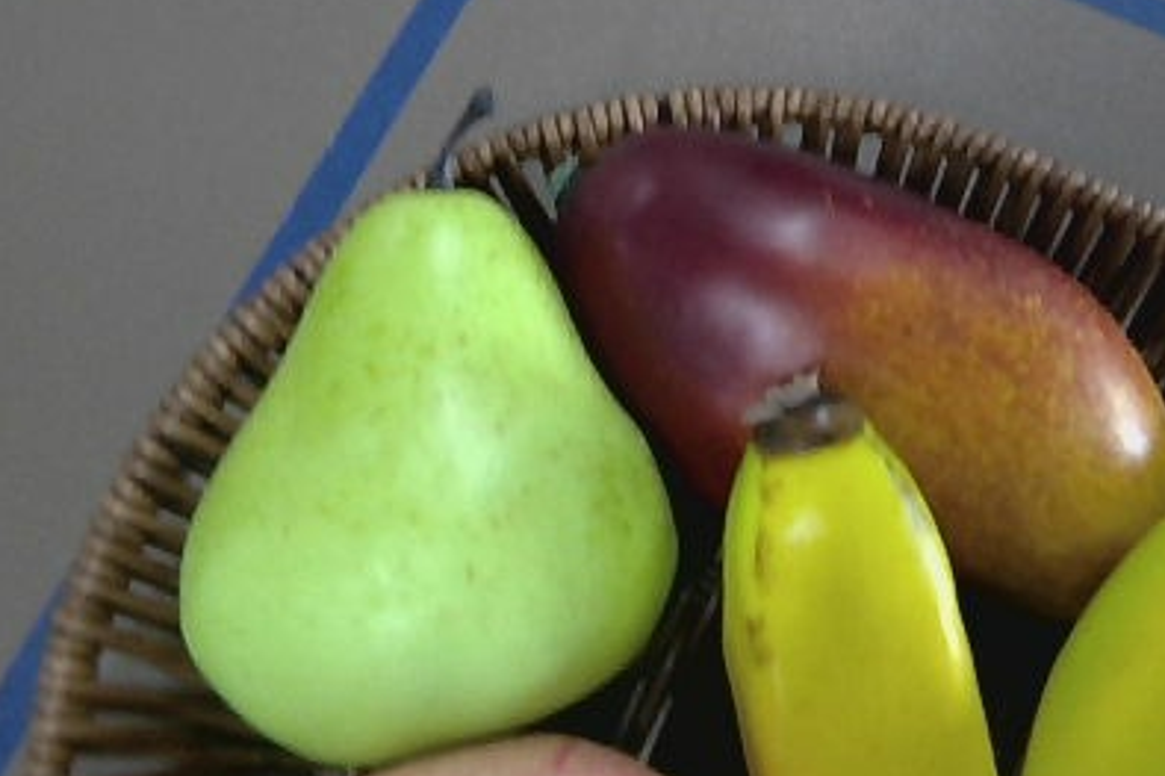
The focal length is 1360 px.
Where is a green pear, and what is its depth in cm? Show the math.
Pixel: (426, 559)
Endpoints: (181, 618), (599, 381)
Size in the image = √((599 - 181)² + (618 - 381)²) = 481 px
Real size ≈ 6.9 cm
Depth = focal length · real size / size in the image = 1360 · 6.9 / 481 = 19.5 cm
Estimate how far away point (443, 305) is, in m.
0.199
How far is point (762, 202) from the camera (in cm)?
21.6
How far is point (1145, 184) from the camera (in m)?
0.293
